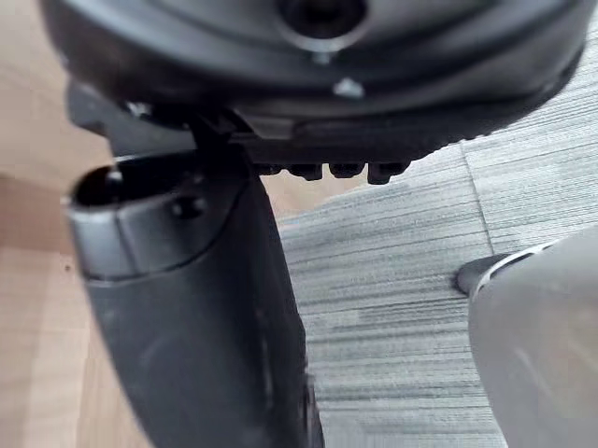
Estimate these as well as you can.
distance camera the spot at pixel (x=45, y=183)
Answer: 36.6 centimetres
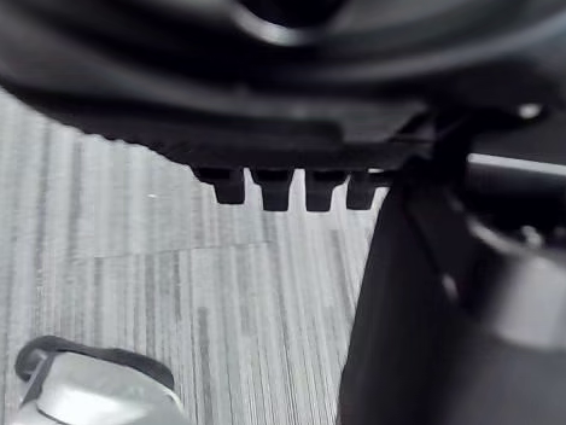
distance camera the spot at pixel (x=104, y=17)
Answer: 6.9 centimetres
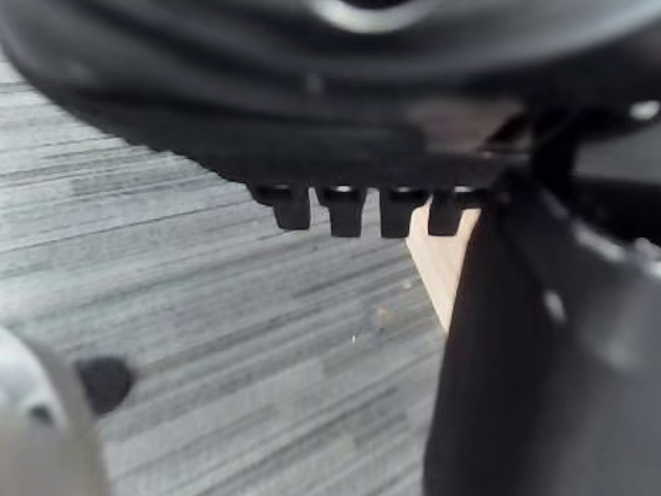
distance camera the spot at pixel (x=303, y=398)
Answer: 61.1 centimetres
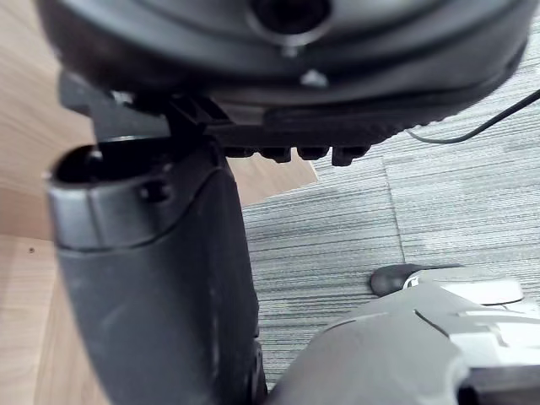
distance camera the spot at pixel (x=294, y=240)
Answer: 67.3 centimetres
